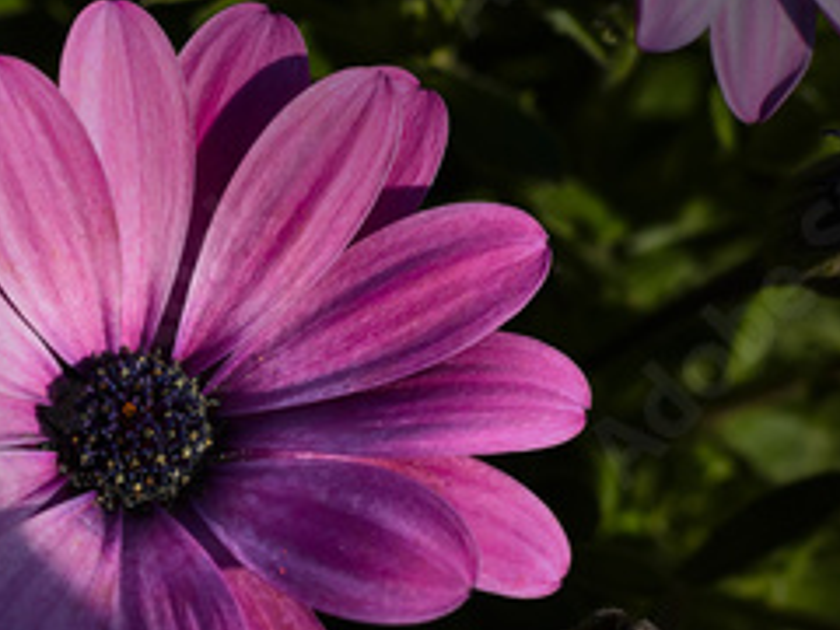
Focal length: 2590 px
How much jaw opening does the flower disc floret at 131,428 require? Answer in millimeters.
12 millimeters
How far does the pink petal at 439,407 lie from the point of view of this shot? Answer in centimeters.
18 centimeters
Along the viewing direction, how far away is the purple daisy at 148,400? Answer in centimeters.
19 centimeters
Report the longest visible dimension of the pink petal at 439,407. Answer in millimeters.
25 millimeters
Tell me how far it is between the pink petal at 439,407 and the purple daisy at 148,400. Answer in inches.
1 inch
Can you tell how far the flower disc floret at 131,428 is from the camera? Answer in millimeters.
192 millimeters
